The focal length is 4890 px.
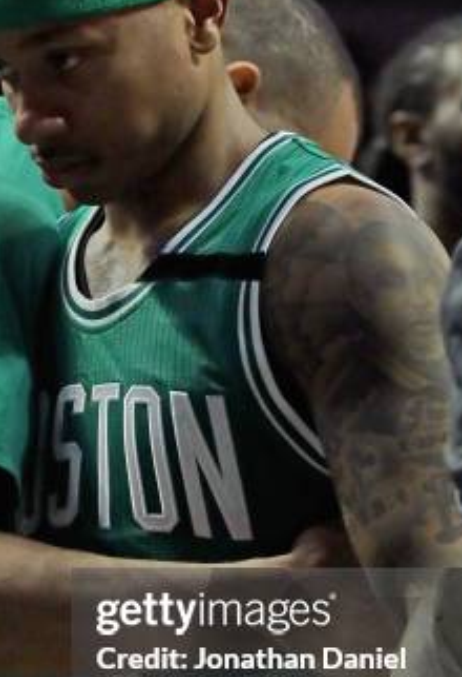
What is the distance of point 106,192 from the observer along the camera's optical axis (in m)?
5.08

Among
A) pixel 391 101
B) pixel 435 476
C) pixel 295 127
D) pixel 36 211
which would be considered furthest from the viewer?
pixel 391 101

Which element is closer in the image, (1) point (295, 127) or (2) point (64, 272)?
(2) point (64, 272)

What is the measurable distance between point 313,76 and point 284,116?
10cm

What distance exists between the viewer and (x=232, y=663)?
4.84m

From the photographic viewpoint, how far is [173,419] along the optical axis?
4854 millimetres

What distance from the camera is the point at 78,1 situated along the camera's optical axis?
498 cm

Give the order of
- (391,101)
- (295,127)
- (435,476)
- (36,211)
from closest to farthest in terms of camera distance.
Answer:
1. (435,476)
2. (36,211)
3. (295,127)
4. (391,101)

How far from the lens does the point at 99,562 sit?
4800 millimetres

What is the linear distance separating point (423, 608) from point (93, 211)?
0.99 metres

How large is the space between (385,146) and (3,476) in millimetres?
4959

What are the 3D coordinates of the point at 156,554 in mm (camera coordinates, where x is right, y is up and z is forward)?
(-75, -216, 4899)

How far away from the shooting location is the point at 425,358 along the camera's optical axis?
461 centimetres

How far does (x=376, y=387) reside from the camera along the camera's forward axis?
15.0ft

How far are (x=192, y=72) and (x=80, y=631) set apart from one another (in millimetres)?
659

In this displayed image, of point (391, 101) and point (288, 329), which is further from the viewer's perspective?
point (391, 101)

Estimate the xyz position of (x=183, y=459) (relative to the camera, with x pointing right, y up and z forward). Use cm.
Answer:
(-5, -12, 485)

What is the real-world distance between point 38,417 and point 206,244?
1.08 feet

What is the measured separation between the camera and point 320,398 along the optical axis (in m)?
4.64

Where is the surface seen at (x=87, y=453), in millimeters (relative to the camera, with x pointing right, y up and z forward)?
(-147, -117, 4989)

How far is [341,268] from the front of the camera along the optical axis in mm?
4679

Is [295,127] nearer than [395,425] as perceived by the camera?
No

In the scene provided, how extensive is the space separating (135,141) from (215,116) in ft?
0.48
